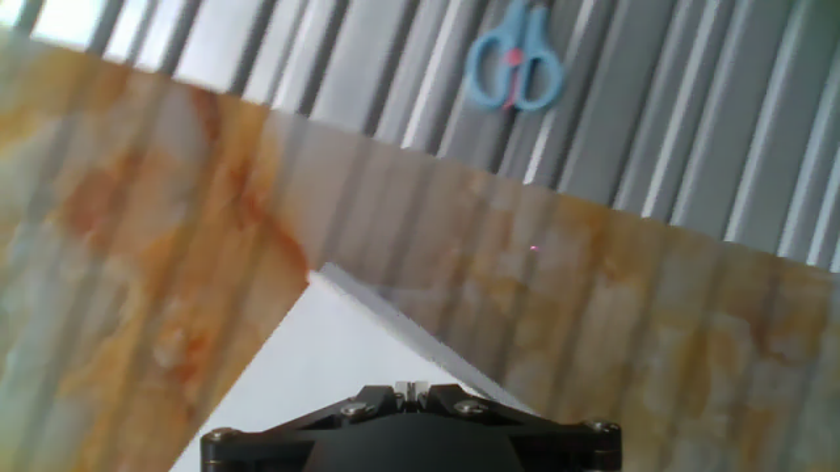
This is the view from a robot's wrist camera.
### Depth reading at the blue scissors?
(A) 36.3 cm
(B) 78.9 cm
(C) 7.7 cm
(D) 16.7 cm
A

